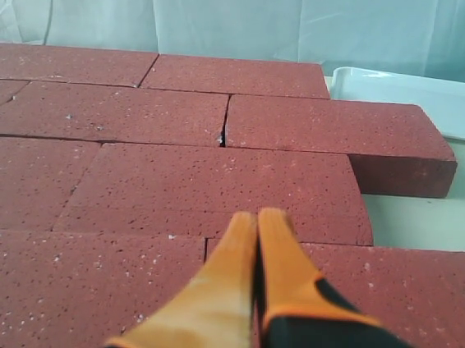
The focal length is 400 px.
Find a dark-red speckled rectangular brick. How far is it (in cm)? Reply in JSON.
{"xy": [149, 190], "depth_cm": 33.5}
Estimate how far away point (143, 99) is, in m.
0.473
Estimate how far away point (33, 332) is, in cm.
22.7
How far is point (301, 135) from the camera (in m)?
0.425
